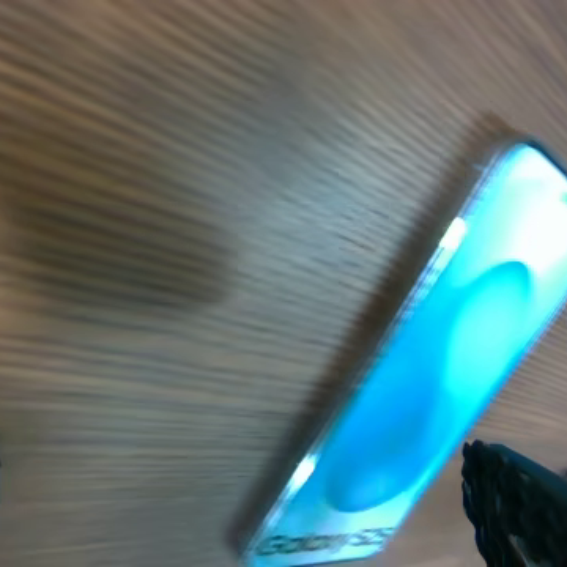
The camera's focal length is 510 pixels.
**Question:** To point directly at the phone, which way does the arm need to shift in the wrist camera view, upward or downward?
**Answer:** Up.

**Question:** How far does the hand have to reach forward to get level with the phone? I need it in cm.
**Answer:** 6 cm.

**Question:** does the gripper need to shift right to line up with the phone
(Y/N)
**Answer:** Y.

